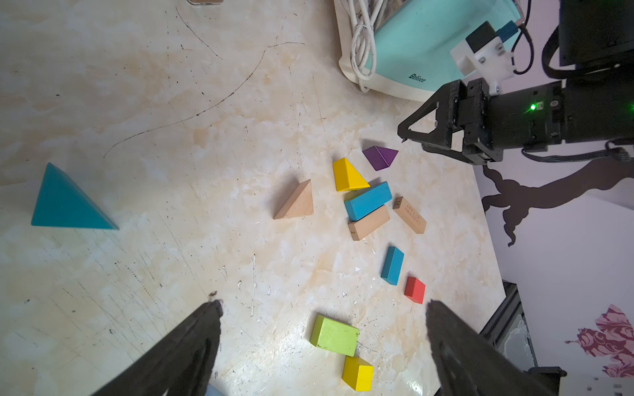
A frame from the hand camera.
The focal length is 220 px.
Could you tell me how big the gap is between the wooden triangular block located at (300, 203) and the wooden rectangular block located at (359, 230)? 8 centimetres.
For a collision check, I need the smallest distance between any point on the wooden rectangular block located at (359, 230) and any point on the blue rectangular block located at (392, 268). 4 centimetres.
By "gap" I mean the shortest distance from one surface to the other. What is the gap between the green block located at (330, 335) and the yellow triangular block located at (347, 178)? 15 centimetres.
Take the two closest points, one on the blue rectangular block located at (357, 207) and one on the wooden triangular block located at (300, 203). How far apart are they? 7 centimetres.
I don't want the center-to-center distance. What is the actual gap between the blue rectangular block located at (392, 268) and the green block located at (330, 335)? 8 centimetres.
